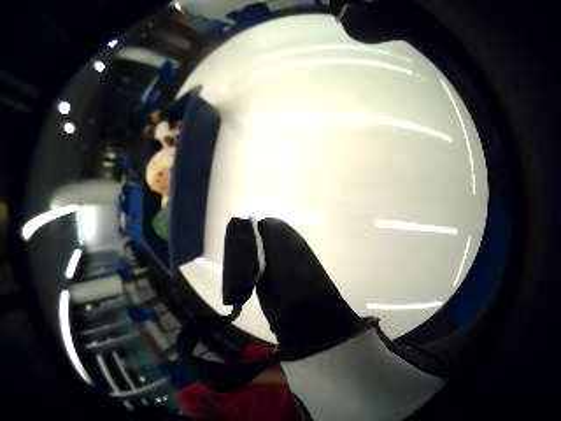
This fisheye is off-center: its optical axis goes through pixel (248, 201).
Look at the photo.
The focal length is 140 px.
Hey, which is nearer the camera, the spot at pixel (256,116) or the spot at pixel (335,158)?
spot at pixel (335,158)
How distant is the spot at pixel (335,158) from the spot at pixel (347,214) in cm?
8.6
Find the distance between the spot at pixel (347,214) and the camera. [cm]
17.1
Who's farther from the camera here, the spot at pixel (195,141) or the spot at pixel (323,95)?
spot at pixel (195,141)
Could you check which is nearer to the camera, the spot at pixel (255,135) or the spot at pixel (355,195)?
spot at pixel (355,195)
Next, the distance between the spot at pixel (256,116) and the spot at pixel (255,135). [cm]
4.4
